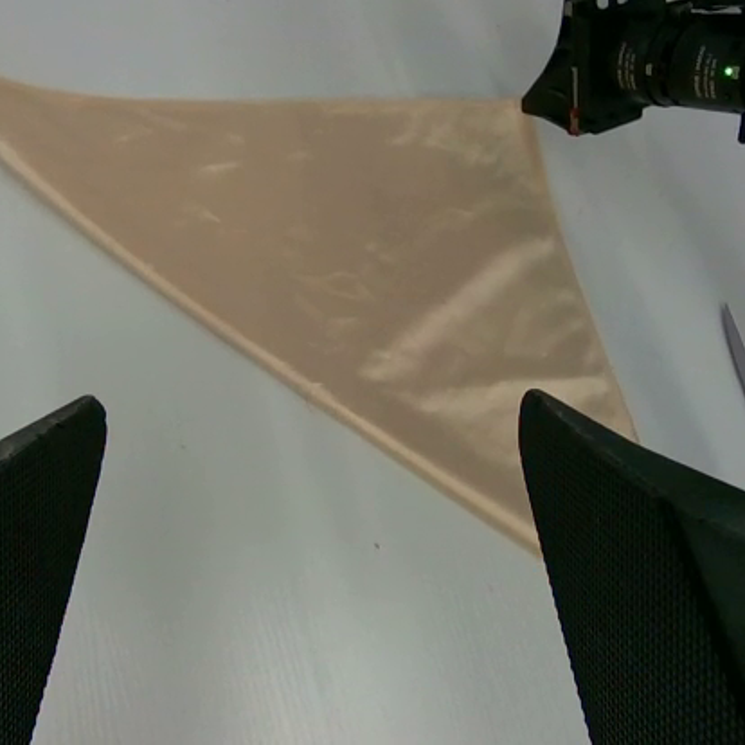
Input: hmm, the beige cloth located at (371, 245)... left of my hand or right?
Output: Right
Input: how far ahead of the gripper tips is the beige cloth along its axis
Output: Roughly 11.4 inches
